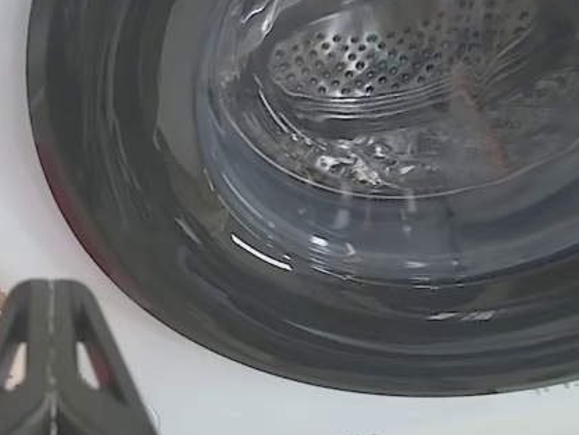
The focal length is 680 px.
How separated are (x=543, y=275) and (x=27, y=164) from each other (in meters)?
0.354

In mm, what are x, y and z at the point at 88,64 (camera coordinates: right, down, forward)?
(-112, -89, 375)

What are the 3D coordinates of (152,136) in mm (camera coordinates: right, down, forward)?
(-84, -51, 423)

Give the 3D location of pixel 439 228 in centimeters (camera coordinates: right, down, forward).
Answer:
(10.0, 0.7, 53.5)

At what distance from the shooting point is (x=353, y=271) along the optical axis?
0.526 meters

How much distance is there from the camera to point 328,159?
497mm

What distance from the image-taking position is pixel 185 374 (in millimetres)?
600

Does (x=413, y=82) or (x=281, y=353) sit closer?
(x=413, y=82)

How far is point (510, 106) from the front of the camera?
479 mm

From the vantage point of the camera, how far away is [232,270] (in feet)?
1.635

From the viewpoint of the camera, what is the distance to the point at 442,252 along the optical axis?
535mm

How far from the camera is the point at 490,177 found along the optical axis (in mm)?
516

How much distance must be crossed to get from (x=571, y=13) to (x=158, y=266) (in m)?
0.285

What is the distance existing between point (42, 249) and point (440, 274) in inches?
11.38

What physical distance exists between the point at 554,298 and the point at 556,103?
12.7cm

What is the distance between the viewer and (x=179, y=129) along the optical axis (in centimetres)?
43.2

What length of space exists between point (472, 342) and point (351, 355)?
0.081 metres

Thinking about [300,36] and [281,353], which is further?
[281,353]

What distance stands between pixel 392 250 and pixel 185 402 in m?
0.239

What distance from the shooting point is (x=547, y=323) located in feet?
1.706
